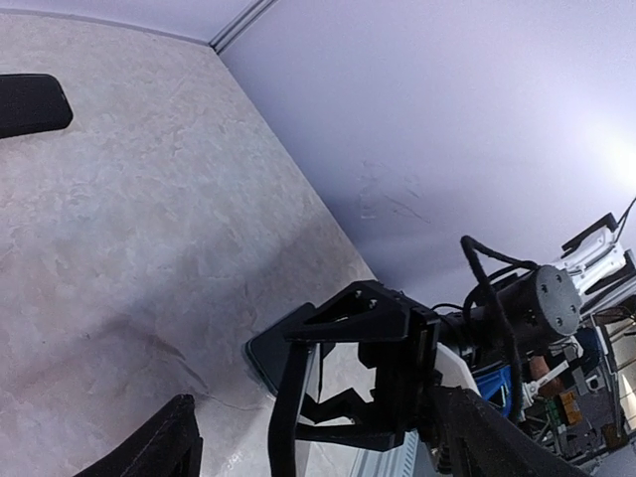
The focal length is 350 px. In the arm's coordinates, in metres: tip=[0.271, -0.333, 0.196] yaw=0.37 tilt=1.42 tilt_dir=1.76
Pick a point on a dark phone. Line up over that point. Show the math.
Dark phone: at (34, 104)
Going straight down, the gripper lands at: (109, 461)
Gap right in the picture ≈ -0.213 m
Gap up in the picture ≈ 0.228 m
Picture right, in the arm's axes = (cos(yaw), sin(yaw)) = (cos(0.37), sin(0.37)) = (0.932, 0.362)
Picture up, in the arm's axes = (-sin(yaw), cos(yaw)) = (-0.362, 0.932)
Move = gap right * picture right + gap up * picture up = -0.213 * (0.932, 0.362) + 0.228 * (-0.362, 0.932) = (-0.281, 0.135) m
New position = tip + move = (0.271, -0.333) + (-0.281, 0.135) = (-0.010, -0.198) m
Distance to move = sqrt((-0.281)^2 + 0.135^2) = 0.312 m
Lined up before moving (within 0.02 m)? 0.312 >= 0.02, so no
